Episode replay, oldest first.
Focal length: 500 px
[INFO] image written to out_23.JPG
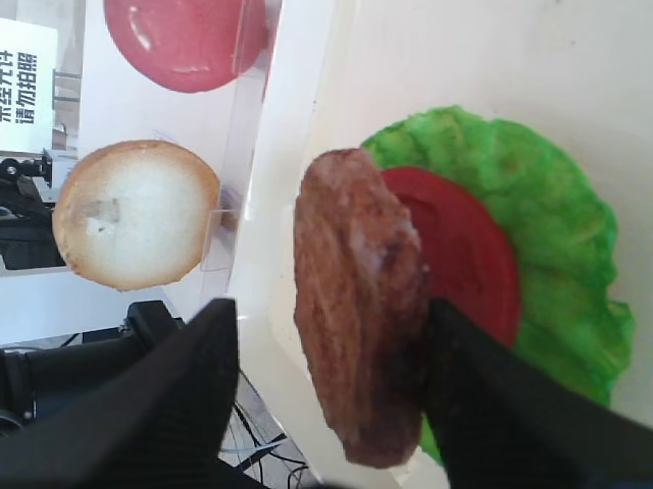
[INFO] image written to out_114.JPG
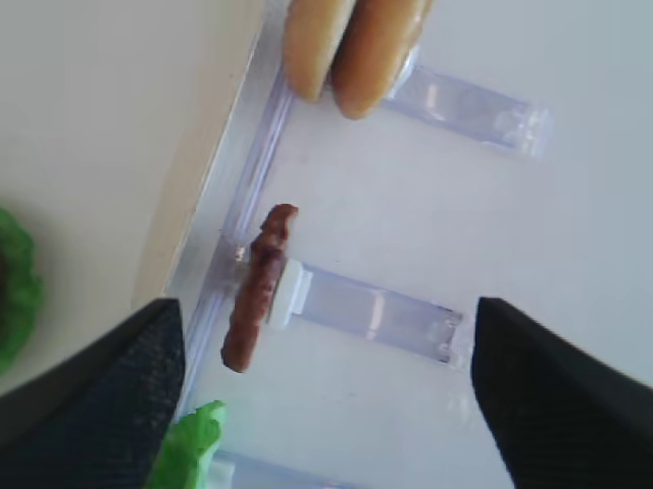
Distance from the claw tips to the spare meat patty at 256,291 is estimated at 0.108 metres.
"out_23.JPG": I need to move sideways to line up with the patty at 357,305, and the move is 0.007 metres right.
